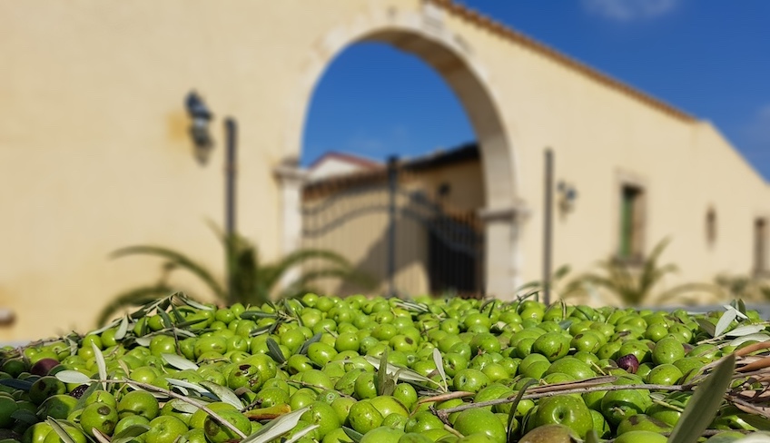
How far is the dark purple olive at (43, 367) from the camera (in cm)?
40.8
